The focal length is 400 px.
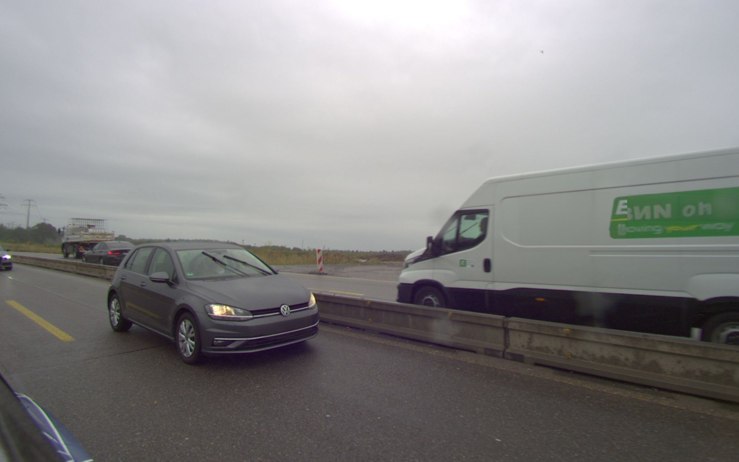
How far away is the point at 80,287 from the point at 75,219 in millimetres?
25652

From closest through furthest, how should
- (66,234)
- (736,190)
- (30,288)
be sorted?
(736,190), (30,288), (66,234)

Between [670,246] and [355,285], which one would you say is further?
[355,285]

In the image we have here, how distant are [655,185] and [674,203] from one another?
0.31 metres

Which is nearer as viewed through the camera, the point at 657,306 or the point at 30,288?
the point at 657,306

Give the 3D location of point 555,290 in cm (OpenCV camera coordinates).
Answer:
(266, 82, 569)

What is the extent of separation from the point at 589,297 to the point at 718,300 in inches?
52.3

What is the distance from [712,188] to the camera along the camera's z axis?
4.70 m

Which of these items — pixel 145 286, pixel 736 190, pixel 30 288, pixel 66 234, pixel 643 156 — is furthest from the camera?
pixel 66 234

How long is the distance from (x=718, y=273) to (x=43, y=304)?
12802 mm

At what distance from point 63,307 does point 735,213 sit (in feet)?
40.3

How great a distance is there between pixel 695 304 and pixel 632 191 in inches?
58.6

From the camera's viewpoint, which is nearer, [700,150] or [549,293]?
[700,150]

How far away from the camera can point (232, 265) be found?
22.6ft

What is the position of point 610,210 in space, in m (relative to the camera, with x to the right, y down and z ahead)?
(3.24, -0.26, 5.34)

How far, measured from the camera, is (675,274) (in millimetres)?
4871

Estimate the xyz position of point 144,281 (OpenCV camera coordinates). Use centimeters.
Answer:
(-325, 71, 570)

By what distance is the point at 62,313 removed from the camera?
8196 mm

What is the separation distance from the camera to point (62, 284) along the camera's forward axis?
14.0 m

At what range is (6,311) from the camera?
8.61 metres

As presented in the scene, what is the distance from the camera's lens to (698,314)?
4.64m

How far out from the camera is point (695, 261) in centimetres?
471

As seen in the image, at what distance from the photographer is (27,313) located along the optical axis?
827 cm
